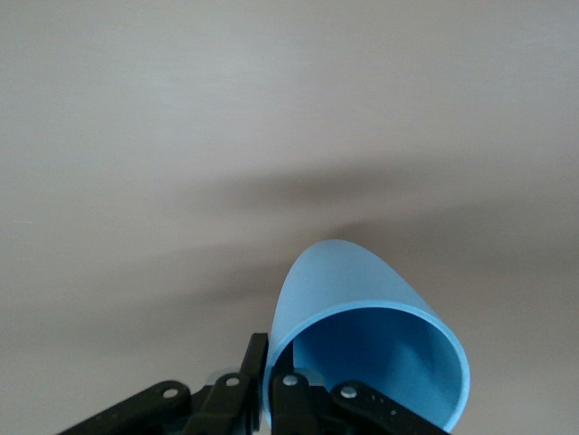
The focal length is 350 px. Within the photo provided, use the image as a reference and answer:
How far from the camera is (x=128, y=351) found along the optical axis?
337 mm

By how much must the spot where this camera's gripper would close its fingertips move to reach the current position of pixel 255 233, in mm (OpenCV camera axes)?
(-22, -52, 147)

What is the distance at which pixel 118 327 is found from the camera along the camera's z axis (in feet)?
1.079

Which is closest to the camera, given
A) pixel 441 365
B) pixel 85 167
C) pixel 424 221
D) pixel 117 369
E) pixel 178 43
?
pixel 441 365

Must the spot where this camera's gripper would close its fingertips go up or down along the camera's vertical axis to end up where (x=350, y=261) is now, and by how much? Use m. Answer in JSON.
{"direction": "up", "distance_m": 0.043}

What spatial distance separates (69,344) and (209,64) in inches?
11.30

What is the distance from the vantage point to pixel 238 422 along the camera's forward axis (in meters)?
0.099

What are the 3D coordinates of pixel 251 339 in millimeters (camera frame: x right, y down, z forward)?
(-18, 52, 154)

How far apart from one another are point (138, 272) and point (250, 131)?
16.0 centimetres

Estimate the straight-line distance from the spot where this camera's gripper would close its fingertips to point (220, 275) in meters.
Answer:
0.167

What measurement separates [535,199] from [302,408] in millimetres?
319

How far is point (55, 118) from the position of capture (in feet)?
0.902

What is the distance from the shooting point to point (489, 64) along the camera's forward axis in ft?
0.926

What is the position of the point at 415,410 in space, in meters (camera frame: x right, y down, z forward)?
(0.054, 0.082, 0.151)

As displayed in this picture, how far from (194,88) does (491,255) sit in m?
0.305

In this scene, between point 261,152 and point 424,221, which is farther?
point 424,221

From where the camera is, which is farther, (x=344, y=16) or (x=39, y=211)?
(x=39, y=211)

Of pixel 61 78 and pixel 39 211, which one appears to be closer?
pixel 61 78

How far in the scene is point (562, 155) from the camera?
0.306 metres

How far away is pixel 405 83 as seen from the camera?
0.283 m

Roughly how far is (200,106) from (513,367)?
0.406 m

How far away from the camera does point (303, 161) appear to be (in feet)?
0.973

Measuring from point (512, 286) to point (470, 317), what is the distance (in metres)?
0.050

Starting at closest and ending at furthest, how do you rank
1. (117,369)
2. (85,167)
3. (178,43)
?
(178,43)
(85,167)
(117,369)

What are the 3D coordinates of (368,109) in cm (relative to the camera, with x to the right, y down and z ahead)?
(6.3, -9.2, 28.8)

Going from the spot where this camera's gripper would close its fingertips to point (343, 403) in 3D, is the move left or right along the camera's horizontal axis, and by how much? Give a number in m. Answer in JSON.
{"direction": "right", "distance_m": 0.026}

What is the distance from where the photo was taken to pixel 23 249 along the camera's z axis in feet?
0.993
